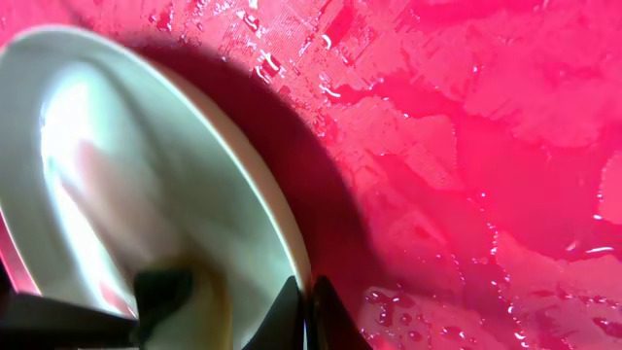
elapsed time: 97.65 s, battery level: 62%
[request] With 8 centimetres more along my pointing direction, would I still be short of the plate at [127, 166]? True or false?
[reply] False
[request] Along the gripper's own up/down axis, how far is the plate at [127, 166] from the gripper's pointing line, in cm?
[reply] Just 2.1 centimetres up.
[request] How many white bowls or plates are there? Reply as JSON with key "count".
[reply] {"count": 1}
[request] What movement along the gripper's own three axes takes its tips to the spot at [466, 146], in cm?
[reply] 3.8 centimetres to the right, 4.6 centimetres up and 0.0 centimetres back from the fingertips.
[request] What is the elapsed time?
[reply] 97.65 s
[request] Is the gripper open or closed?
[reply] Closed, or nearly so, on the rim.
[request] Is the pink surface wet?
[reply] Yes, it is wet.
